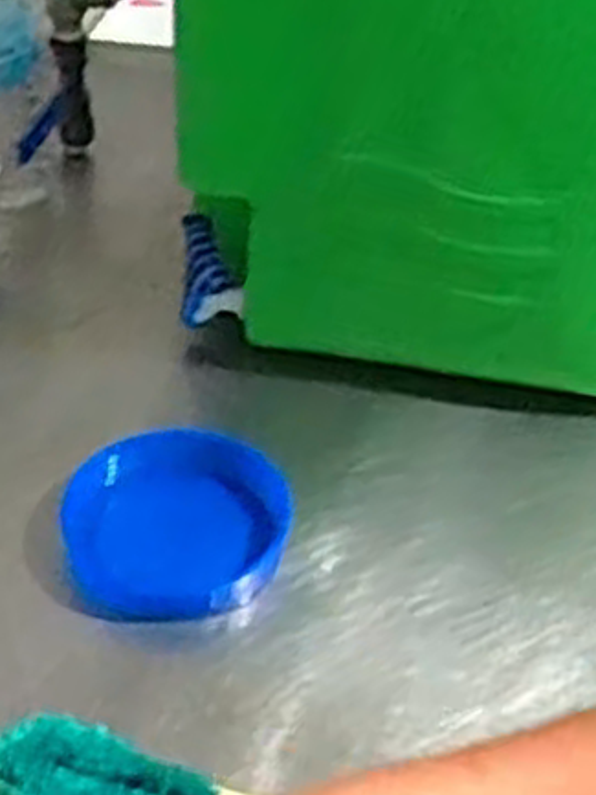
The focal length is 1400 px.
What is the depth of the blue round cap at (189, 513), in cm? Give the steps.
Opposite edges: (58, 525), (292, 525)
Actual size ≈ 12.9 cm
Apparent size = 292 - 58 = 234 px
Depth = focal length · actual size / apparent size = 1400 · 12.9 / 234 = 77.2 cm
